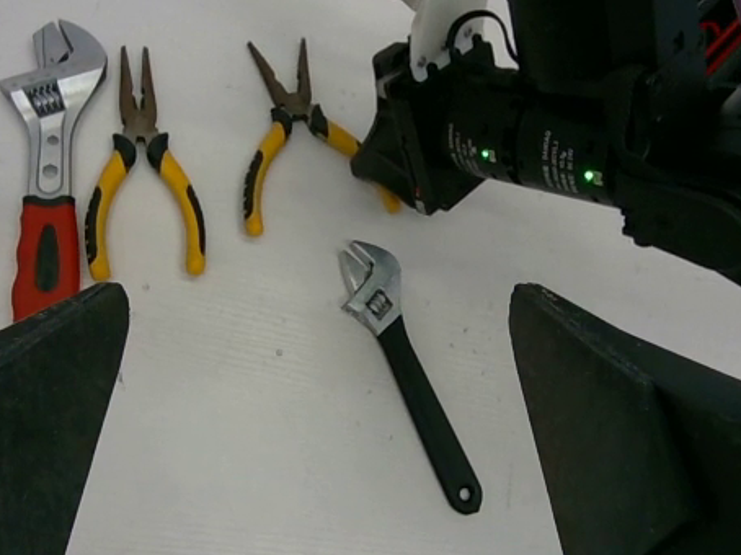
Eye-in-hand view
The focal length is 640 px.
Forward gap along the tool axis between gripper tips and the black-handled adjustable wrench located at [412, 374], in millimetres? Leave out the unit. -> 108
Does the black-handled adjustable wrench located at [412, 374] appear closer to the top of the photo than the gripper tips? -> no
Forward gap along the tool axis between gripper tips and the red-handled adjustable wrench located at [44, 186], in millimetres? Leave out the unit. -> 181
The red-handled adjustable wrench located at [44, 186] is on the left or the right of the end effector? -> left
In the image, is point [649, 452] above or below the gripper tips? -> below
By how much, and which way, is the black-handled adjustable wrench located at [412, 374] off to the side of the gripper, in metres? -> right 0.05
